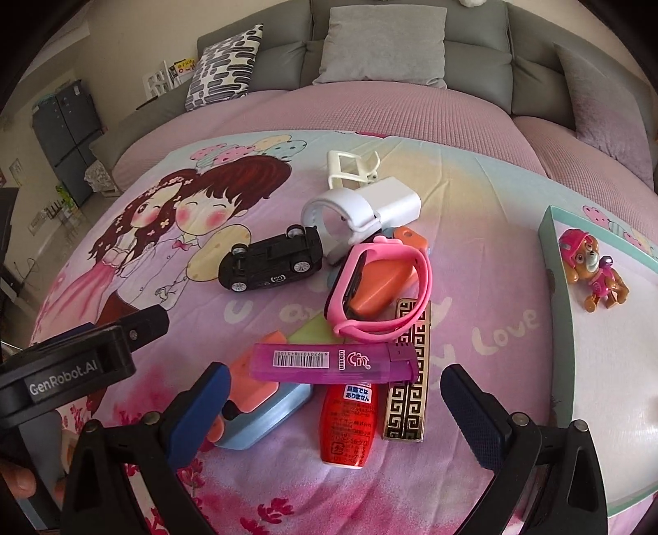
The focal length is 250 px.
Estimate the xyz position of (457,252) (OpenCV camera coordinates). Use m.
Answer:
(0.093, -0.029, 0.172)

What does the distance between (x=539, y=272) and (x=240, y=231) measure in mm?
257

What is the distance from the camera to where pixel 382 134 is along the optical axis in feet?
1.010

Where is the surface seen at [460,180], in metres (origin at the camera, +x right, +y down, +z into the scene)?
(0.131, -0.113, 0.219)

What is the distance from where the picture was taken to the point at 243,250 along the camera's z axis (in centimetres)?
17.2

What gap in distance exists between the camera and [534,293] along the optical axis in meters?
0.142

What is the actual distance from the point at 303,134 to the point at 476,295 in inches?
12.99

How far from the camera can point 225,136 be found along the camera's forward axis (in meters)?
0.401

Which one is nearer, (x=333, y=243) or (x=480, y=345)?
(x=480, y=345)

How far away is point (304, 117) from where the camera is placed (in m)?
0.411

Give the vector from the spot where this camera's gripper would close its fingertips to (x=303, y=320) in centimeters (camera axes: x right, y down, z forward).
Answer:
(-2.0, -1.8, 3.0)

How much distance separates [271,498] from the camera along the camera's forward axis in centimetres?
9.7

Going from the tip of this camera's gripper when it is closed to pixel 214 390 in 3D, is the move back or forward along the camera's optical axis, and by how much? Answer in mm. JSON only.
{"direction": "back", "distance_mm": 40}

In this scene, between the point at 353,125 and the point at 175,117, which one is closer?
the point at 353,125

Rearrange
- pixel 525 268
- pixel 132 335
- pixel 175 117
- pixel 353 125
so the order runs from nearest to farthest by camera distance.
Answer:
pixel 132 335 < pixel 525 268 < pixel 353 125 < pixel 175 117

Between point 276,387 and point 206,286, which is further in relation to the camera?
point 206,286

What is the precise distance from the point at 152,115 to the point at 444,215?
4.929ft

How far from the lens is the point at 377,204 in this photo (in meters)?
0.176

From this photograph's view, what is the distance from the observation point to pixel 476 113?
38.0 centimetres

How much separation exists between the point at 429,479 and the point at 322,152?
32.9 cm

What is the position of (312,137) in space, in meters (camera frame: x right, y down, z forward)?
(-0.030, -0.218, 0.312)

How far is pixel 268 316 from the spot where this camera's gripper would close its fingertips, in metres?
0.059

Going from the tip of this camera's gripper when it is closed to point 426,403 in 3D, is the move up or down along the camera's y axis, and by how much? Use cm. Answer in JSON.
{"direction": "down", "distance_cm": 1.9}

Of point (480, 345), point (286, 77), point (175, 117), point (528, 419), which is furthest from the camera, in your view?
point (175, 117)

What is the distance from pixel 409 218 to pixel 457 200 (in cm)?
6.2

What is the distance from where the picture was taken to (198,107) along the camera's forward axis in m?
0.793

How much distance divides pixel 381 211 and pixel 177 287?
179mm
